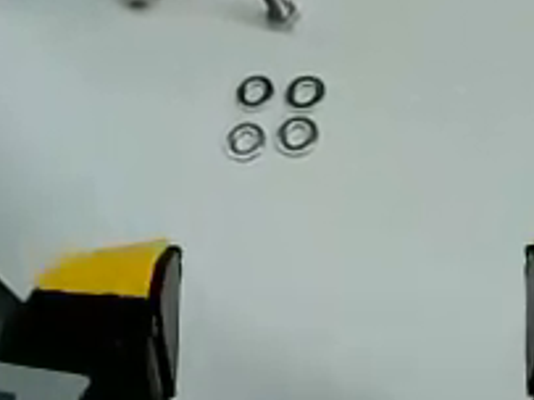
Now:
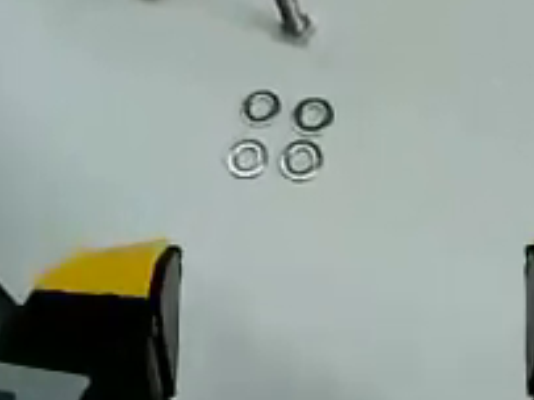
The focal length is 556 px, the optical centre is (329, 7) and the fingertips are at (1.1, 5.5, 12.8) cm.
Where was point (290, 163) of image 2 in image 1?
[286, 140]
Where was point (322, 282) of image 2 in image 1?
[326, 254]
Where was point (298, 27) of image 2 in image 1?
[283, 13]
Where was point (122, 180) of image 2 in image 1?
[122, 184]
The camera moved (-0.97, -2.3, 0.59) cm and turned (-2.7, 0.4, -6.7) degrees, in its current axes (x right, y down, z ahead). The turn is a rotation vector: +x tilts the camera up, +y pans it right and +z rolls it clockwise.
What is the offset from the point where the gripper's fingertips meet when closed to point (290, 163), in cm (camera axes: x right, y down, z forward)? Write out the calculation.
In image 1: (286, 140)
Lens distortion: small
Without the rotation = (286, 140) rotated by (2.7, -0.4, 6.7) degrees = (269, 107)
Parallax in y = 107 - 163 = -56 px
Pixels from centre = 107 - 7 = 100 px
Depth = (focal length * move down - pixels from centre * move ahead) / parallax = (556 * (-2.3) - 100 * 0.59) / (-56) = (-1278.8 - 59) / (-56) = -1337.8 / (-56) = 23.9 cm
Right of the camera ≈ -1.7 cm
Down from the camera ≈ 7.0 cm
Offset = (right, down, depth) - fingertips = (-1.7, 7.0, 23.9) - (1.1, 5.5, 12.8) = (-2.8, 1.5, 11.1) cm
Between the fingers? no
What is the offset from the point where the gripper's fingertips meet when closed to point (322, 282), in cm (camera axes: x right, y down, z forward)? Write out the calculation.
In image 1: (326, 254)
Lens distortion: too large to triangulate
Depth by eye ≈ 20.1 cm
Right of the camera ≈ -0.3 cm
Down from the camera ≈ 10.9 cm
Offset = (right, down, depth) - fingertips = (-0.3, 10.9, 20.1) - (1.1, 5.5, 12.8) = (-1.4, 5.4, 7.3) cm
Between the fingers? no
